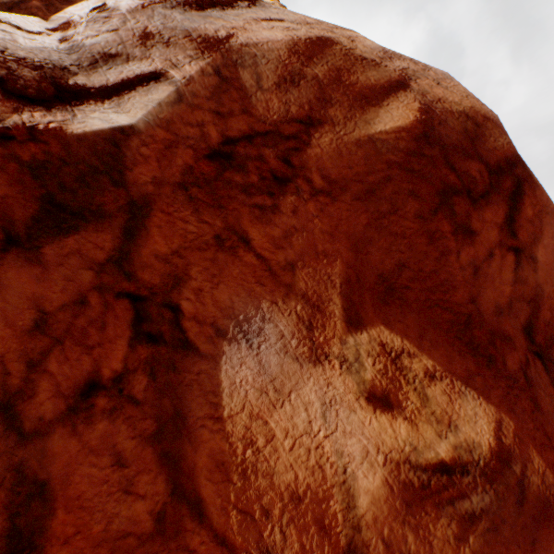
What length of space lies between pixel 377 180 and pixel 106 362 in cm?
365

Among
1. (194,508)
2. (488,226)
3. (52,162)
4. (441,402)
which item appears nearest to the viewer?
(194,508)

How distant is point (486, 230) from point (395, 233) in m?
1.42

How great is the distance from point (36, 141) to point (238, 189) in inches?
75.0

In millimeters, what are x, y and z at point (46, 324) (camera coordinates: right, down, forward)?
(-1801, 374, 2301)

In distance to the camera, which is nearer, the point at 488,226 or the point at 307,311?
the point at 307,311

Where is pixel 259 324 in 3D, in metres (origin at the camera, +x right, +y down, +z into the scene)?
(-0.17, 0.49, 3.00)

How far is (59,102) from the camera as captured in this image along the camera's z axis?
124 inches

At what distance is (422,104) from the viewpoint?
435 cm

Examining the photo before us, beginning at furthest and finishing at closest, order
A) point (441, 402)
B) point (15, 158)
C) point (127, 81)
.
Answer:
point (127, 81), point (441, 402), point (15, 158)

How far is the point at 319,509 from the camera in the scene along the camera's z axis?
7.93 feet

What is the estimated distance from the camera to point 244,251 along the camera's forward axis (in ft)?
10.8

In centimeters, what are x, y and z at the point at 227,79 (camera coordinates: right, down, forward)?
(-66, -261, 394)

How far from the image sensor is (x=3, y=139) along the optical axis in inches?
99.1

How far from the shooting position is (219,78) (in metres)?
3.90

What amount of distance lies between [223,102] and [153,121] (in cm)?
97

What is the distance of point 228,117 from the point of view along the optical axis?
377 cm

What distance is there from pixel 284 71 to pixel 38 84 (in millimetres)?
2936

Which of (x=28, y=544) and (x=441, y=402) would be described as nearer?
(x=28, y=544)

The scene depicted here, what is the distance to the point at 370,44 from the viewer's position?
490 centimetres

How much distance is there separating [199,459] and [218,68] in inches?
178

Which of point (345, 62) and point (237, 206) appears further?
point (345, 62)

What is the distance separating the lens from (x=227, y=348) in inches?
111
